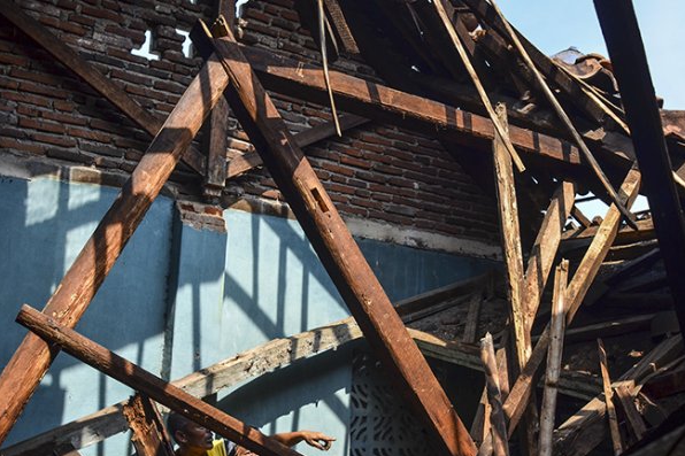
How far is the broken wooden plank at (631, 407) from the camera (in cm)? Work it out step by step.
Endpoints: (622, 381), (638, 440)
Actual span ≈ 36.5 cm
Apparent span = √((638 − 622)² + (440 − 381)²) = 61 px
Focal length ≈ 800 px
Distance = focal length × actual span / apparent span = 800 × 36.5 / 61 = 478.7 cm
